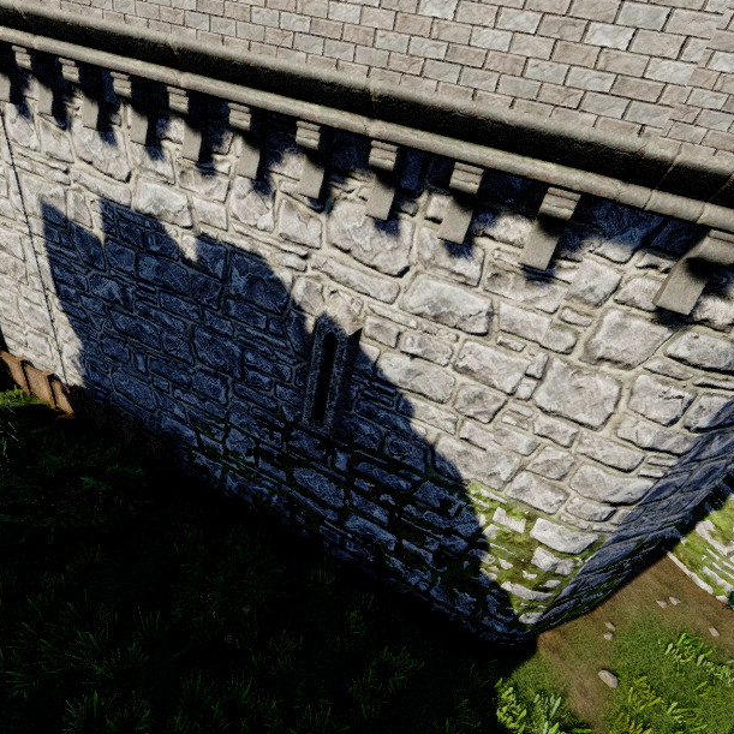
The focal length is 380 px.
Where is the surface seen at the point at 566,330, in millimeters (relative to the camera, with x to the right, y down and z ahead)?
(2474, -443, 4731)

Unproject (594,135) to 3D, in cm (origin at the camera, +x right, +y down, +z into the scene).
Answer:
(204, -208, 345)

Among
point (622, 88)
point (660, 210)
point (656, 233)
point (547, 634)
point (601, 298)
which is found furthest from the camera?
point (547, 634)

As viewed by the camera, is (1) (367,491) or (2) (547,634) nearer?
(1) (367,491)

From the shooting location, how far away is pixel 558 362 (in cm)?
492

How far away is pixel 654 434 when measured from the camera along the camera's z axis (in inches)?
189

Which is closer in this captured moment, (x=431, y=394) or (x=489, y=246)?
(x=489, y=246)

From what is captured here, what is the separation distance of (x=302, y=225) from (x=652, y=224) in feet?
14.0

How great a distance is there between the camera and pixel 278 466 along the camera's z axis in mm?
8083

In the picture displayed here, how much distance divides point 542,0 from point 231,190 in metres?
4.37

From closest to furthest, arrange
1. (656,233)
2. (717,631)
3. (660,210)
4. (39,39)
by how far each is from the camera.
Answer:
(660,210) < (656,233) < (39,39) < (717,631)

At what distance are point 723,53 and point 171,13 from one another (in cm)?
561

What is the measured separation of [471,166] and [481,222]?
0.71 m

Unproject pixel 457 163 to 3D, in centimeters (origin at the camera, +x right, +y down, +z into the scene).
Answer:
(97, -217, 413)

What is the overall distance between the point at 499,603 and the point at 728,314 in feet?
19.8

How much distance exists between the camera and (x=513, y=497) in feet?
19.8

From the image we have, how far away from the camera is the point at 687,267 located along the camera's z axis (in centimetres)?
388

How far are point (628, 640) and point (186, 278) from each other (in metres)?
11.8

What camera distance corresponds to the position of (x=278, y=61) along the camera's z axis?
4289 mm

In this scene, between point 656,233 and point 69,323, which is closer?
point 656,233

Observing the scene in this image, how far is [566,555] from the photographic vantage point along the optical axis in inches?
242

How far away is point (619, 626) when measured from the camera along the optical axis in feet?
28.0

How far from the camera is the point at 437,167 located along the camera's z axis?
4.57m
